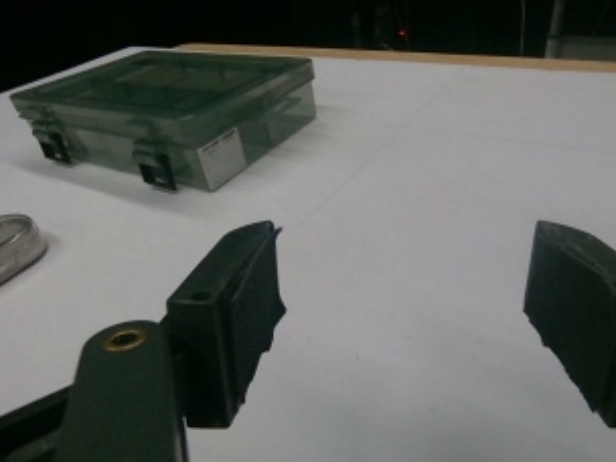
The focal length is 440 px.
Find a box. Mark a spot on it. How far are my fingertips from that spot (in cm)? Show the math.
Where the fingertips would meet: pixel (402, 266), depth ≈ 11.2 cm
Box: pixel (173, 116), depth ≈ 25.8 cm
Ahead = object depth - fingertip depth = 25.8 - 11.2 = 14.6 cm
Right of the fingertips ≈ -12.3 cm
Down from the fingertips ≈ -8.0 cm
Total distance = √(ahead² + right² + down²) = √(14.6² + (-12.3)² + (-8.0)²) = 20.7 cm
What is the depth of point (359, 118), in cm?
35.7
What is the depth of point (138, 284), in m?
0.219
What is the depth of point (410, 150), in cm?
30.5
